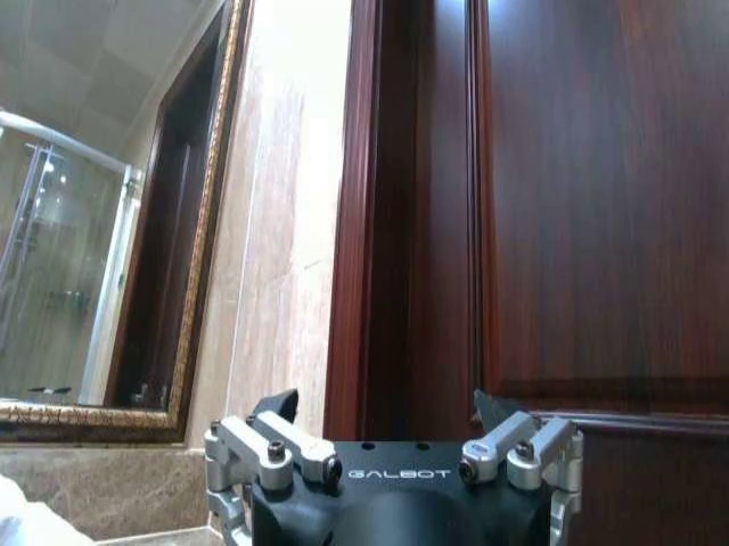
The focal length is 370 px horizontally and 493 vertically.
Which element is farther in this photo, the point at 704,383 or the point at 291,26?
the point at 291,26

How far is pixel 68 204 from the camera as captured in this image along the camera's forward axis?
1.879m

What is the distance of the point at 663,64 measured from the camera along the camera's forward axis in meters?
0.457

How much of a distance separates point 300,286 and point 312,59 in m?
0.471

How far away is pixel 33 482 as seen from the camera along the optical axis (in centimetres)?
61.9

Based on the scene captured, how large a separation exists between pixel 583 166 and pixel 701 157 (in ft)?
0.384

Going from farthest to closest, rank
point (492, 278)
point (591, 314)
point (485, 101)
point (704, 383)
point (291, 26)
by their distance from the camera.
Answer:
point (291, 26) → point (485, 101) → point (492, 278) → point (591, 314) → point (704, 383)

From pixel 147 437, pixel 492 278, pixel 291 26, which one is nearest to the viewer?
pixel 492 278

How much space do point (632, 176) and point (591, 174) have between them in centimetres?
4.6

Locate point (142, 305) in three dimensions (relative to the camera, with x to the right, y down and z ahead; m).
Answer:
(-0.970, 0.086, 1.592)

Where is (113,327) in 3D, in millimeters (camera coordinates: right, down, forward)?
(-1246, 176, 1805)

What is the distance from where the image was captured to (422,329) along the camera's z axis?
62.4 centimetres

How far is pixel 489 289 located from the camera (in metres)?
0.554

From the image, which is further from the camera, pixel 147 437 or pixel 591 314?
pixel 147 437

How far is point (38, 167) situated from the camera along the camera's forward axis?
1794mm

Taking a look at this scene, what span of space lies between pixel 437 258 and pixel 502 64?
0.267 metres

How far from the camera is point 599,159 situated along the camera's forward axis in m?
0.484

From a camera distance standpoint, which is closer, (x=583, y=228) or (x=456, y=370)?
(x=583, y=228)

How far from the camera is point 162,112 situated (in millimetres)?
1694

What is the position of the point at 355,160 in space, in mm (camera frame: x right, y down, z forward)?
(-24, -156, 659)

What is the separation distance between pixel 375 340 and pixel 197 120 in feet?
4.683

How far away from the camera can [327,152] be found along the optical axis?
83.4 centimetres

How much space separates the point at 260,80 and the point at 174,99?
0.797 metres
